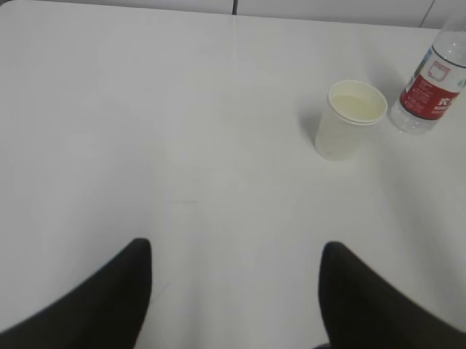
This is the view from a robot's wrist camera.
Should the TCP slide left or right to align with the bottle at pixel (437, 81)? Right.
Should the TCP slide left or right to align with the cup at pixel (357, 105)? Right.
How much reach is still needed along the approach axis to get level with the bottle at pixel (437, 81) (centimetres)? 33.4 cm.
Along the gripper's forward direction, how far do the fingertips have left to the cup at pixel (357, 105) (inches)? 12.1 in.
